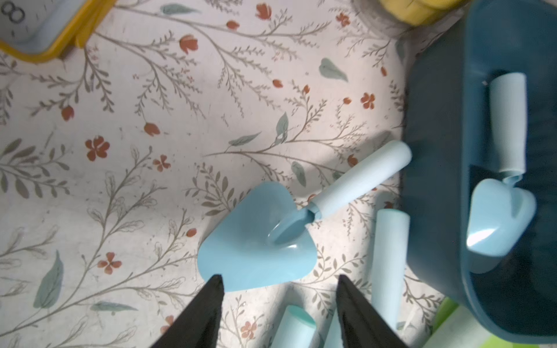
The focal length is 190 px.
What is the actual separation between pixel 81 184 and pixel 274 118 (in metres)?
0.153

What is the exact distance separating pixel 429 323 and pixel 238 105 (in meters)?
0.263

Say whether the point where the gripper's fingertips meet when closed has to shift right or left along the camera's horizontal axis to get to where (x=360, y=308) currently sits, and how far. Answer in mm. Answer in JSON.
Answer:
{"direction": "right", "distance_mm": 30}

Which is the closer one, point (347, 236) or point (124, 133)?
point (124, 133)

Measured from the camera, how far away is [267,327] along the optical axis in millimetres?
158

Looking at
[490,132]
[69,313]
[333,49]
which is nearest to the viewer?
[69,313]

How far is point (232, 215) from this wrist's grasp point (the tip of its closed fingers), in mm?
67

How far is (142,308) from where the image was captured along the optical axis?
14.3 centimetres

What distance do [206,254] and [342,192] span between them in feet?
0.370

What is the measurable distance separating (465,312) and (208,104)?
0.939ft

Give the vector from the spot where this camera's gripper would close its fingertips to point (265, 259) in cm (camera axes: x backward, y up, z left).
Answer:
(-4.4, -0.7, 0.9)

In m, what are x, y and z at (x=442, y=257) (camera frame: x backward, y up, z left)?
(-0.138, -0.055, -0.116)

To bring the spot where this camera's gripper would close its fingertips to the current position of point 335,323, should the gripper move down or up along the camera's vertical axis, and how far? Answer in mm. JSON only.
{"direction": "down", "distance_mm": 63}

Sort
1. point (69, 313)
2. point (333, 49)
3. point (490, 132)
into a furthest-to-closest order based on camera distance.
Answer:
point (490, 132)
point (333, 49)
point (69, 313)

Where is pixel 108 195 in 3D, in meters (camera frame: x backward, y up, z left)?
(-0.144, -0.015, 0.125)

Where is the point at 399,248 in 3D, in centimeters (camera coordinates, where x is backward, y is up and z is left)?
(-15.7, -5.6, -9.8)

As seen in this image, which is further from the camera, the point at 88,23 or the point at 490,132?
the point at 490,132

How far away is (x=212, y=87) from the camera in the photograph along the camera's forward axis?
0.543 feet

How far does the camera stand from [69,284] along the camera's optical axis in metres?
0.136

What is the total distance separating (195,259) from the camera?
152mm

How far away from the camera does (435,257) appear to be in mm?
143

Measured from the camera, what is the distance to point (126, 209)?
14.6 cm

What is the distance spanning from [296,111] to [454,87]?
0.118 metres

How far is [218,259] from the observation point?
14.4 cm

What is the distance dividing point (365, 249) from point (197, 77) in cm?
20.5

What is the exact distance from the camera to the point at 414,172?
0.571 feet

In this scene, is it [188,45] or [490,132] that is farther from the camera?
[490,132]
